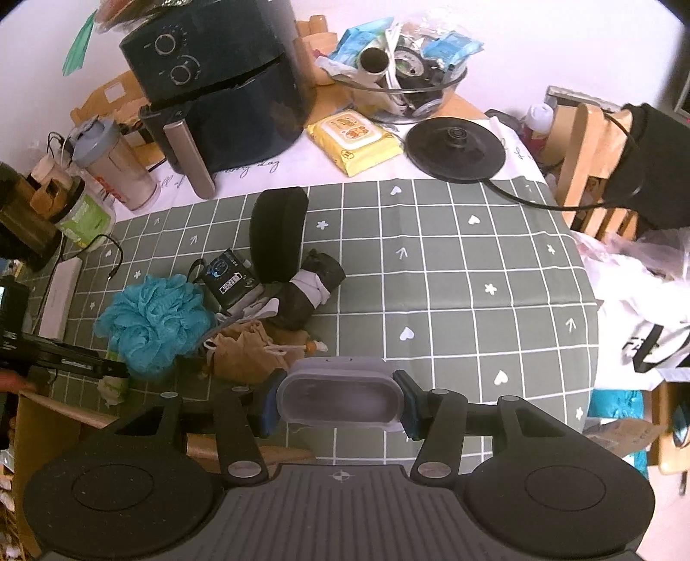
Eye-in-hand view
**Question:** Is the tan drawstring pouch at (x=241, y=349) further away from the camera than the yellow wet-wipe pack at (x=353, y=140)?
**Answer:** Nope

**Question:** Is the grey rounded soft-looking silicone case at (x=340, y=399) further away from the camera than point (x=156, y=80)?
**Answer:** Nope

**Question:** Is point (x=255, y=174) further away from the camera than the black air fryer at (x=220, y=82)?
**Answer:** Yep

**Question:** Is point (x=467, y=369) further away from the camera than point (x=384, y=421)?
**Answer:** Yep

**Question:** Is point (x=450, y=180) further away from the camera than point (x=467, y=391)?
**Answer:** Yep

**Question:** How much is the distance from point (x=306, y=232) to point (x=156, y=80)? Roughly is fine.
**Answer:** 33 centimetres

